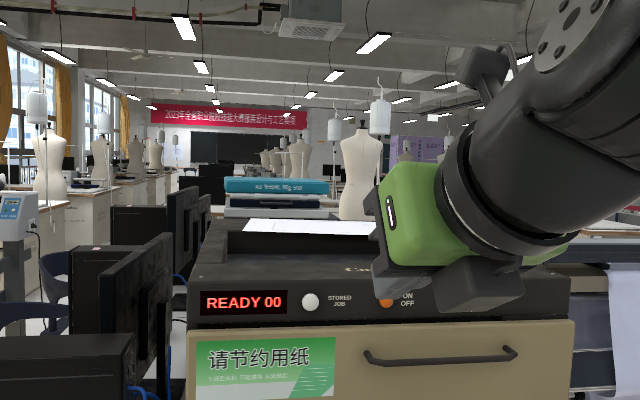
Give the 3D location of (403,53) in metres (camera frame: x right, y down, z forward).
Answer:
(2.105, -3.693, 11.615)

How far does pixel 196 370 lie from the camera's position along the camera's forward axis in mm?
569

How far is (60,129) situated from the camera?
11.844m

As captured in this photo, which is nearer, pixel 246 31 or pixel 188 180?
pixel 188 180

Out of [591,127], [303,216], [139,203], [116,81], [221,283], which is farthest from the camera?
[116,81]

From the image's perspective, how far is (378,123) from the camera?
12.532 ft

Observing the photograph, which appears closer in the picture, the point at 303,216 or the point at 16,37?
the point at 303,216

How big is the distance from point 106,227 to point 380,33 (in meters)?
4.718

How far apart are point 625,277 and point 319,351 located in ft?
7.178

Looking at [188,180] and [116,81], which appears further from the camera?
[116,81]

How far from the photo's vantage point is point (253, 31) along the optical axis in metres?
10.930

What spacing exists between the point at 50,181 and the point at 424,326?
560.6 centimetres

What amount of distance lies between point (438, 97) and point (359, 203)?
14.493 metres

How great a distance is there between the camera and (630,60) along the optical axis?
0.125 metres

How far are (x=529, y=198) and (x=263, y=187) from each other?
66.05 inches

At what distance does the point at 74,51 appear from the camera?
42.446 feet

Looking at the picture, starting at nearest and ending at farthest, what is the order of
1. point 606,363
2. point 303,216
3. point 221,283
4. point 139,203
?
1. point 221,283
2. point 303,216
3. point 606,363
4. point 139,203

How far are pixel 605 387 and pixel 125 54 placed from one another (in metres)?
14.248

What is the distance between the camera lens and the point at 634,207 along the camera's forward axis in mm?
5042

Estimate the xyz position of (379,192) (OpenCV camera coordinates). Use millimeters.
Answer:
(32, -4, 251)

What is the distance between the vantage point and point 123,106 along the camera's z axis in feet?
60.619

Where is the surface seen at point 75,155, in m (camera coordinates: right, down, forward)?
(-7.051, -1.283, 13.286)

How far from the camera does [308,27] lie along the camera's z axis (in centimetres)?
707.4
